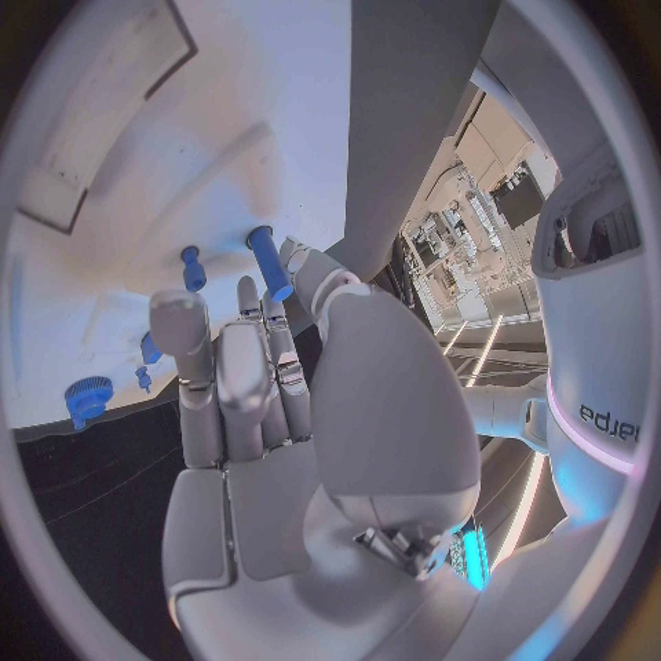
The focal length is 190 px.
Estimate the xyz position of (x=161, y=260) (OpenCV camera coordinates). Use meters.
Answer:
(-0.099, -0.033, 0.085)

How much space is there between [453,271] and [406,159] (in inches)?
147.20

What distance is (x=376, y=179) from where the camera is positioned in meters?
0.162

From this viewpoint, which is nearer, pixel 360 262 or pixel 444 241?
pixel 360 262

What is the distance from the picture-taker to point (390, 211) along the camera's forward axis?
0.804 ft

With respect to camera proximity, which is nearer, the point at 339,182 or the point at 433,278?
the point at 339,182

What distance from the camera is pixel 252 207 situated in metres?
0.106

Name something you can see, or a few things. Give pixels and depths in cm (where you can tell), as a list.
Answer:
- shorter blue peg [192,266]: 8.9 cm
- white plate [124,181]

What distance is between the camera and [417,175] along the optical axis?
0.195 meters

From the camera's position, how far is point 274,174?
0.313 ft

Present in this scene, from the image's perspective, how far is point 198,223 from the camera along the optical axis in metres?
0.086

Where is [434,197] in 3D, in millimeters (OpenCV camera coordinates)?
(1458, -1396, 1960)

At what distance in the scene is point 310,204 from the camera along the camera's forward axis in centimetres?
14.0

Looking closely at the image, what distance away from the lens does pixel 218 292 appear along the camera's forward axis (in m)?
0.153

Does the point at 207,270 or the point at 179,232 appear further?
the point at 207,270

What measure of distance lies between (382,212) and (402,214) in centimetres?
8.0

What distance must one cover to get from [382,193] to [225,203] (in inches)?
6.92

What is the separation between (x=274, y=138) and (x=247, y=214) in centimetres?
4.4
